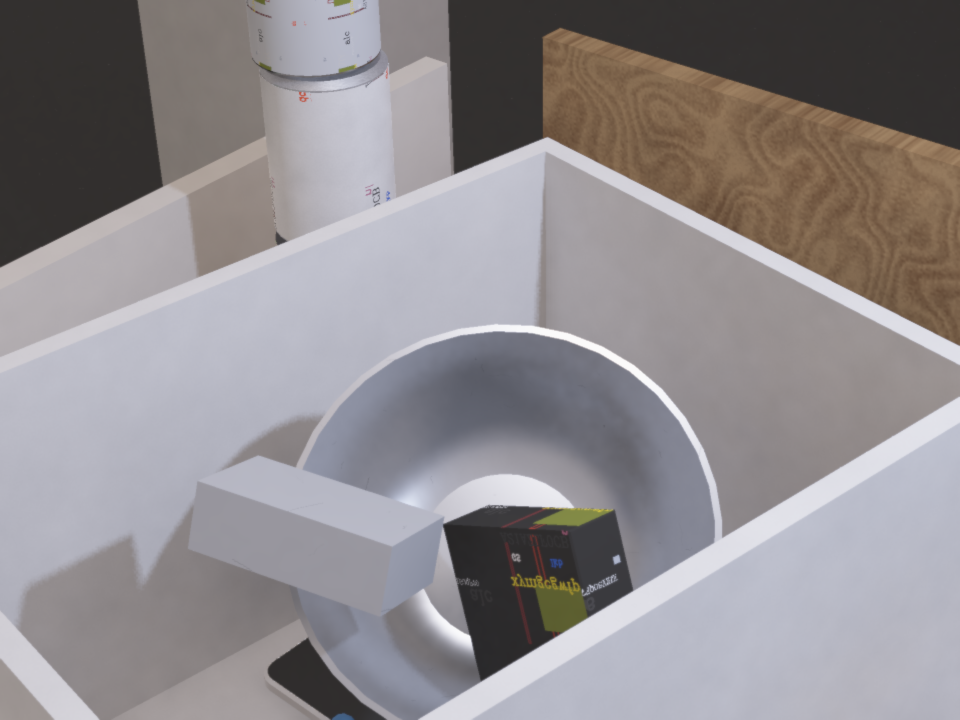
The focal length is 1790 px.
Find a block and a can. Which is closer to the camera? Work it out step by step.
Block: pixel (316, 534), depth ≈ 71.6 cm
Can: pixel (328, 147), depth ≈ 101.6 cm
Depths: 71.6 < 101.6
Answer: block
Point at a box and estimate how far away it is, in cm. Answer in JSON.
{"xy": [533, 575], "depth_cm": 73.6}
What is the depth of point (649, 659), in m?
0.640
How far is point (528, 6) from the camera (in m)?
3.553
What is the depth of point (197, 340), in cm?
82.4
